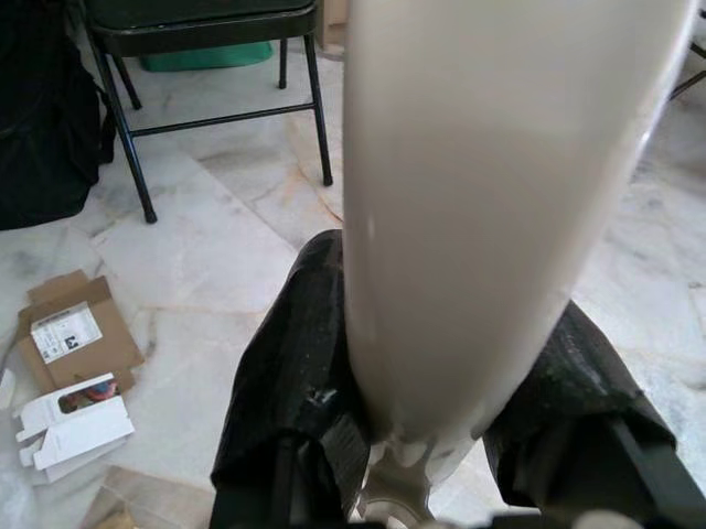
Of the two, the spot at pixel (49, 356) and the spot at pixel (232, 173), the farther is the spot at pixel (232, 173).
